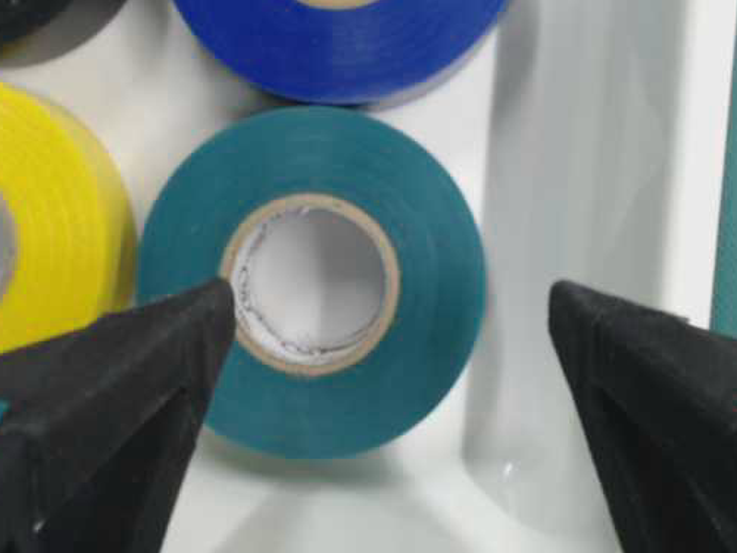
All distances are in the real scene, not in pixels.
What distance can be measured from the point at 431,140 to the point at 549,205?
2.9cm

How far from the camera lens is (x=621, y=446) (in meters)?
0.137

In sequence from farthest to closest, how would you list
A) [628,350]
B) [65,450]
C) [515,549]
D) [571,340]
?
[515,549] > [571,340] > [628,350] > [65,450]

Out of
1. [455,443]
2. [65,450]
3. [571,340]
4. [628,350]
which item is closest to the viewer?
[65,450]

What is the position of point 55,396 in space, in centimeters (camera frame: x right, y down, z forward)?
(-3.4, 1.3, 10.2)

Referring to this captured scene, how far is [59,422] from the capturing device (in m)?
0.097

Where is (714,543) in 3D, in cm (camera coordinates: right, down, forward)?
(4.5, 3.5, 12.3)

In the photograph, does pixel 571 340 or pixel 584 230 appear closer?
pixel 571 340

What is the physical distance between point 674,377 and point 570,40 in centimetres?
10.7

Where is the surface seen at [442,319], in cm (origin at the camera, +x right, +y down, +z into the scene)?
(1.5, 0.9, 18.9)

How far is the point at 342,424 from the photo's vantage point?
0.627ft

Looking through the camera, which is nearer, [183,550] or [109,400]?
[109,400]

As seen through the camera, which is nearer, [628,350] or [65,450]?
[65,450]

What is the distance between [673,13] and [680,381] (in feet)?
0.274

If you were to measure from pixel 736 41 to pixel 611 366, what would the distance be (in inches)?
3.95

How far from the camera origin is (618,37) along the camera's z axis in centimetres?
18.6

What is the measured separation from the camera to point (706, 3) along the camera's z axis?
0.534ft

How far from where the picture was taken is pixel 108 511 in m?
0.129

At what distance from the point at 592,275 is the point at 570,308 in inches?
1.50

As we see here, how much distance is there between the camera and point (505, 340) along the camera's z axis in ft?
0.675

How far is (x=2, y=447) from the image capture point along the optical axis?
91 millimetres

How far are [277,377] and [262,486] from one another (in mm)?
29

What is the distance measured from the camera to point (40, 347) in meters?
0.120
